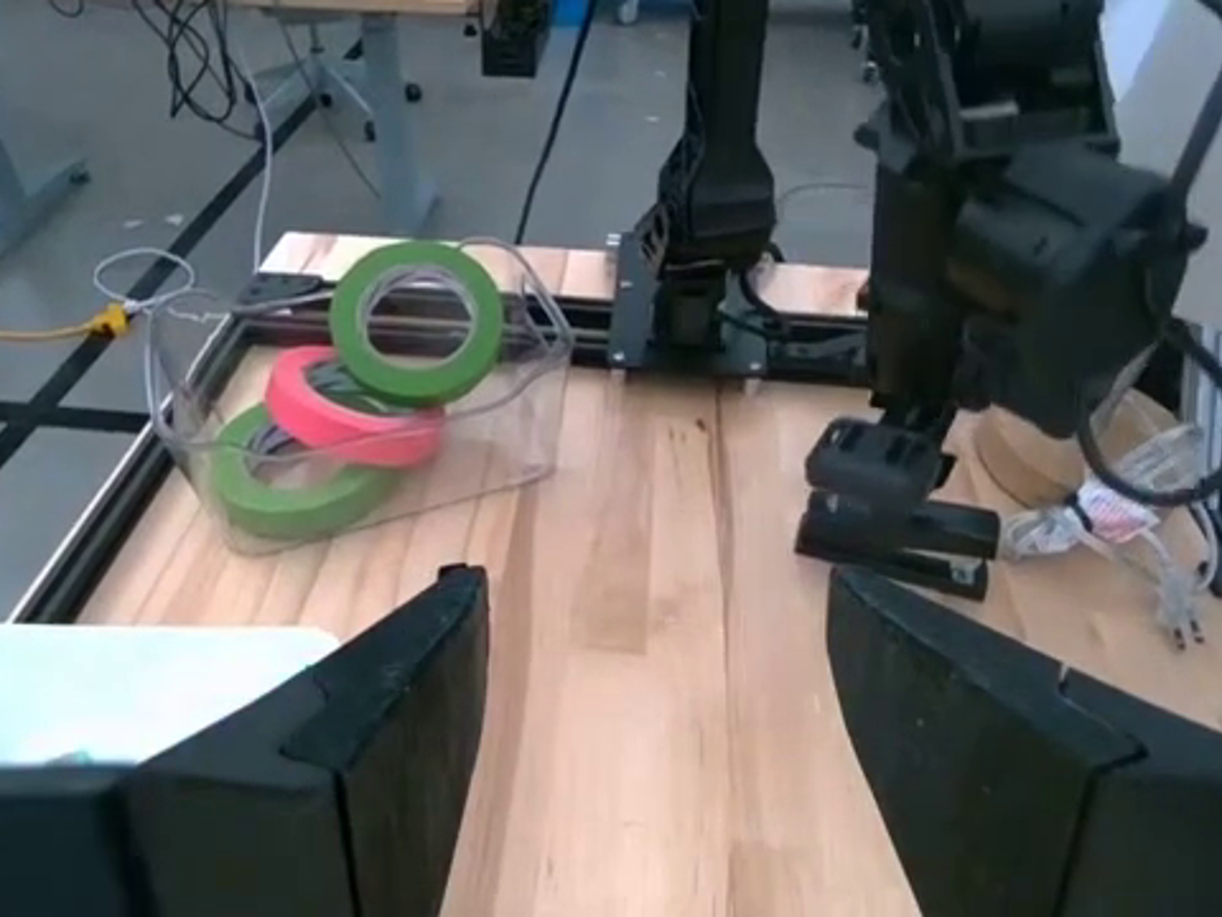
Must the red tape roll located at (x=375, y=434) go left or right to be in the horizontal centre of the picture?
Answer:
right
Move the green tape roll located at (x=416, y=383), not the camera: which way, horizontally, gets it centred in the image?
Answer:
right
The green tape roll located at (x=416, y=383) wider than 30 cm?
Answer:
no
